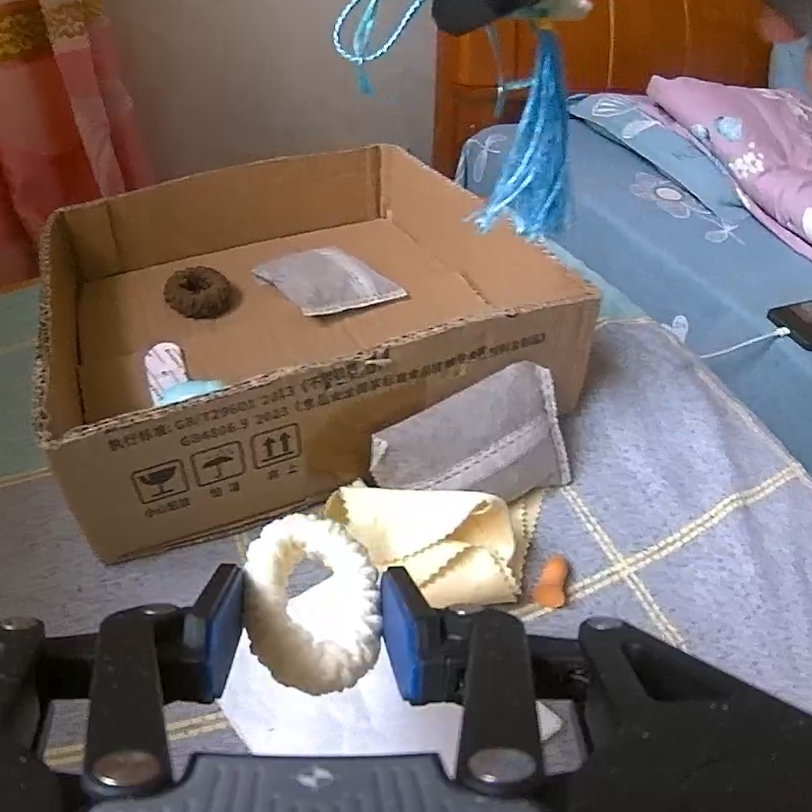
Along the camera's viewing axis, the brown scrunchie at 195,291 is 40.1 cm out.
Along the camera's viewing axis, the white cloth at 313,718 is 21.3 cm out.
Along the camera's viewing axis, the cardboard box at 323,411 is 25.4 cm out.
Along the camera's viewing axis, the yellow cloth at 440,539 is 24.0 cm out.
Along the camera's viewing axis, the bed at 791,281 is 66.5 cm out.
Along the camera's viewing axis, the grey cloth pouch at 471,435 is 26.8 cm out.
